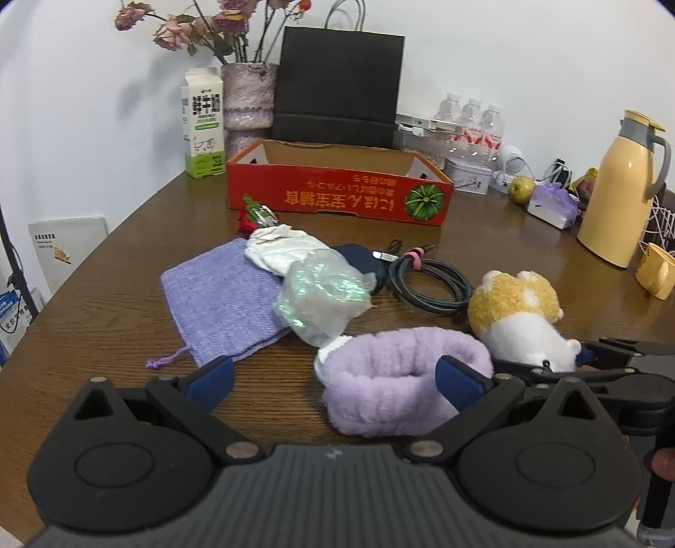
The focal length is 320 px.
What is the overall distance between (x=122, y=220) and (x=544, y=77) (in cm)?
130.1

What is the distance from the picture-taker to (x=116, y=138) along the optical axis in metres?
0.642

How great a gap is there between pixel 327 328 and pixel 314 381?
0.135 feet

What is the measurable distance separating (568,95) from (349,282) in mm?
967

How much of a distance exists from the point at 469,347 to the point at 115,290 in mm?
316

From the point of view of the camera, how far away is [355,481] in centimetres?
5.0

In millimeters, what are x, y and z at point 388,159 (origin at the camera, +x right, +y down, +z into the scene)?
(108, -248, 604)

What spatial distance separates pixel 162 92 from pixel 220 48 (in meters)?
0.237

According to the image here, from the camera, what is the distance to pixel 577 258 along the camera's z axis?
43.7 cm

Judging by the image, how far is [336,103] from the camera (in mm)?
569

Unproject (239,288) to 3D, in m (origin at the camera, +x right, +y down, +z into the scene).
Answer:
(-0.078, 0.006, 0.248)

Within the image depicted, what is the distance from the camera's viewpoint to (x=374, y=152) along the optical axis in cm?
59.6

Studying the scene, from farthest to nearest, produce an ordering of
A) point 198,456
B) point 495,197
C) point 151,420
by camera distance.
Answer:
1. point 495,197
2. point 151,420
3. point 198,456

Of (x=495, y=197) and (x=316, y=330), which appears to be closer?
(x=316, y=330)

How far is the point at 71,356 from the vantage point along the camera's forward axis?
0.184 meters

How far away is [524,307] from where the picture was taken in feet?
0.688

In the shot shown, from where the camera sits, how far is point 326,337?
19.9cm

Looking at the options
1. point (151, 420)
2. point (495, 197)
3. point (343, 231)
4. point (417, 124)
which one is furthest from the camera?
point (495, 197)

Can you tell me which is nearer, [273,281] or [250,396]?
[250,396]

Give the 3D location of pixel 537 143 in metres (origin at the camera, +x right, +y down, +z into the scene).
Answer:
(0.585, -0.398, 0.709)

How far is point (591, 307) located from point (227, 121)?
70.8 cm

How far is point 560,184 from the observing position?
568 millimetres
